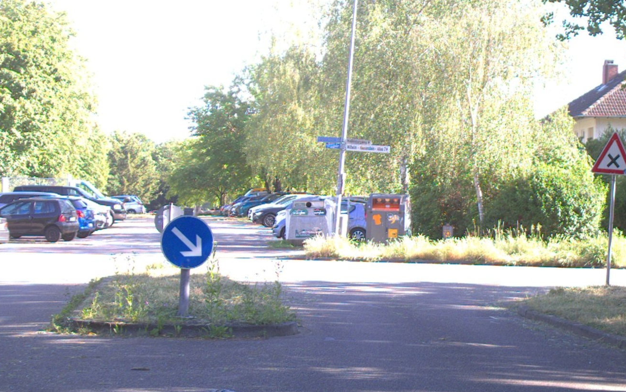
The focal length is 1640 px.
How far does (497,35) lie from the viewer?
5010 cm

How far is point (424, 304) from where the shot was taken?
25.1 metres

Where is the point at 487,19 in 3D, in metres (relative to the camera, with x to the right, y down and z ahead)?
(5.32, -5.33, 50.01)

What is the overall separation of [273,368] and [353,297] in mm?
11698

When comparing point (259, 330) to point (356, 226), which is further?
point (356, 226)

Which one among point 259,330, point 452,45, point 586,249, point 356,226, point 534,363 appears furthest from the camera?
point 452,45

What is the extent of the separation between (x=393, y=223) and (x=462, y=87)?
4747 mm

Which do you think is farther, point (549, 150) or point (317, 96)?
point (317, 96)

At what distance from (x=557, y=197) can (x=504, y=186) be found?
301 cm

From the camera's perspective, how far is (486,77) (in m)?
51.2

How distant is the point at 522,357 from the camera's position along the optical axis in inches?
666

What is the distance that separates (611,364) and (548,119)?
41553 mm

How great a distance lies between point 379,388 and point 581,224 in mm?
37731

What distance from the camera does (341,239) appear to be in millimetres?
48225

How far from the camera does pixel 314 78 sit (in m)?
75.9

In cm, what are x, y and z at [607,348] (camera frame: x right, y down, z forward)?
(333, 171, 1849)

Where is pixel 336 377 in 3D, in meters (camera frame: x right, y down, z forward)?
(0.21, 1.56, 14.26)

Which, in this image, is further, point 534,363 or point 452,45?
point 452,45

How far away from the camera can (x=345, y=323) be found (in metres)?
20.7

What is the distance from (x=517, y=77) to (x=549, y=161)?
11.4 feet

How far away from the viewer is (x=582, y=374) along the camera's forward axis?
15307 millimetres

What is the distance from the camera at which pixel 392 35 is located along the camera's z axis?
180 ft

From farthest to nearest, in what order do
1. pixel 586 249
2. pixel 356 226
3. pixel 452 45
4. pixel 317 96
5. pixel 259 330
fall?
pixel 317 96, pixel 452 45, pixel 356 226, pixel 586 249, pixel 259 330
